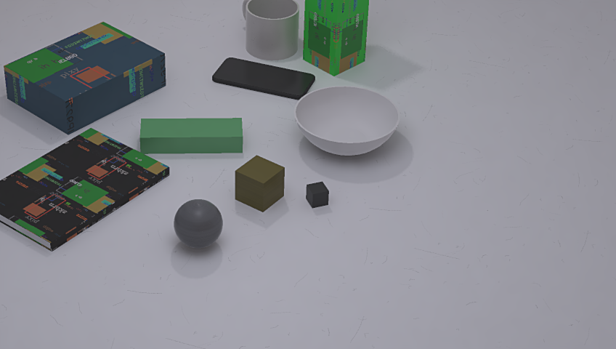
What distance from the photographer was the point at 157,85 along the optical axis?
2.12m

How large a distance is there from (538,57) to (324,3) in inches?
15.65

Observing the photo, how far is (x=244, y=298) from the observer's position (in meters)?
1.72

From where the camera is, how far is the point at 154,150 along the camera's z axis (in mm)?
1976

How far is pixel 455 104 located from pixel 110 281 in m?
0.68

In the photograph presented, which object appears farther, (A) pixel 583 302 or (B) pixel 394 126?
(B) pixel 394 126

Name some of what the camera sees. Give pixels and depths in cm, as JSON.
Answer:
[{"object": "mug", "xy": [271, 28], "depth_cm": 218.3}, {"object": "phone", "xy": [264, 78], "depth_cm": 215.5}]

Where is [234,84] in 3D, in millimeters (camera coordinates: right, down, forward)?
(-120, -146, 2142)

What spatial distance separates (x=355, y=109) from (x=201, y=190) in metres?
0.30

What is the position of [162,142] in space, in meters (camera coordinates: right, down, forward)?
(-0.217, -0.048, 1.969)

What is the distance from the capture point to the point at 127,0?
2.38m

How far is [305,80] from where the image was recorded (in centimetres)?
215.4

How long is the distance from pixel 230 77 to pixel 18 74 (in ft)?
1.12

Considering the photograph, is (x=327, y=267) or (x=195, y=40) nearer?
(x=327, y=267)

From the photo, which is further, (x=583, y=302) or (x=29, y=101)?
(x=29, y=101)

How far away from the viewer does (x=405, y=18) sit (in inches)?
92.76

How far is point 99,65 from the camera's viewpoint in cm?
206.7

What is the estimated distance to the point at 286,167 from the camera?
196.3 centimetres
